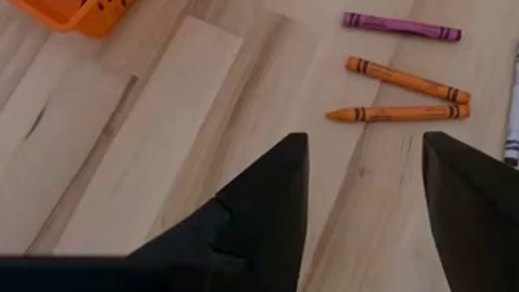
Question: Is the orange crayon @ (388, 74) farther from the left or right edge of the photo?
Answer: left

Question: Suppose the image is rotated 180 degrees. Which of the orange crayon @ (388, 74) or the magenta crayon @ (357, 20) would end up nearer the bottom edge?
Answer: the magenta crayon

